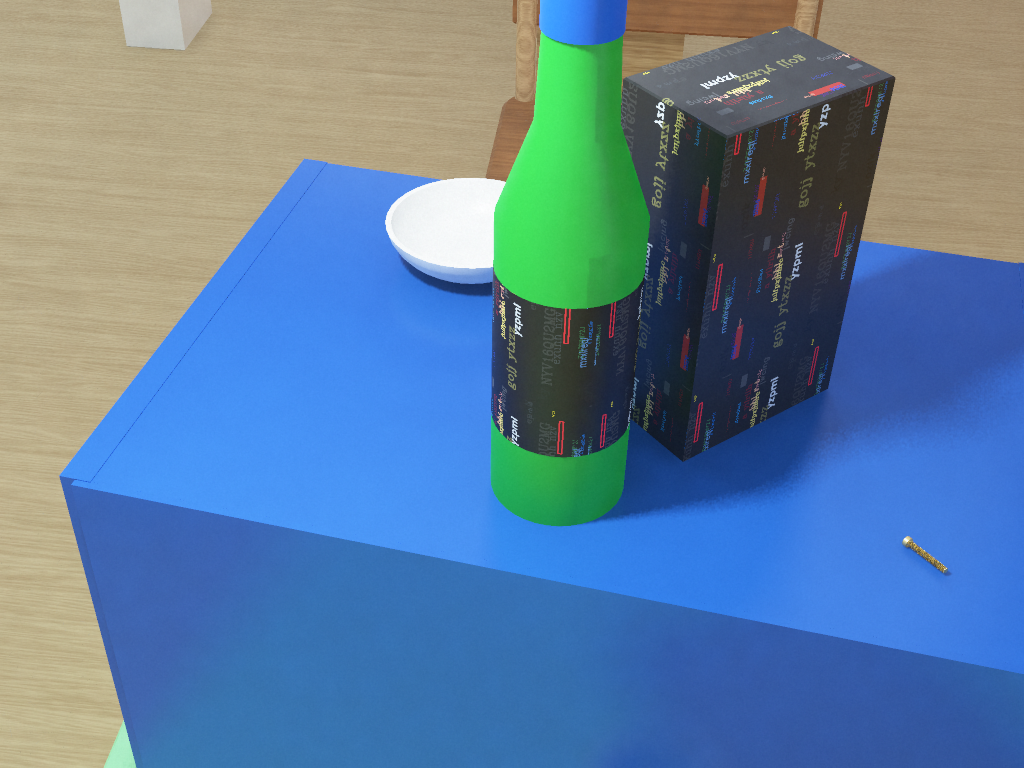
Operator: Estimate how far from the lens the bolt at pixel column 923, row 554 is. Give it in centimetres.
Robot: 55.5 centimeters
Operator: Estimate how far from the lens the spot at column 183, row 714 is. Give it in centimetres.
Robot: 67.2 centimeters
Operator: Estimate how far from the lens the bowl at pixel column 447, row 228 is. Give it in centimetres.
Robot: 74.6 centimeters
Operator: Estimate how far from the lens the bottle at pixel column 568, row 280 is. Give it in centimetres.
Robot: 48.9 centimeters
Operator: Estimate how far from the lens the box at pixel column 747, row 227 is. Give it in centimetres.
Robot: 53.6 centimeters
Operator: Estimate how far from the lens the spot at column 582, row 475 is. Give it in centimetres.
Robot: 55.1 centimeters
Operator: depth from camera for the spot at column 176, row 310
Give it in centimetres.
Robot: 226.2 centimeters
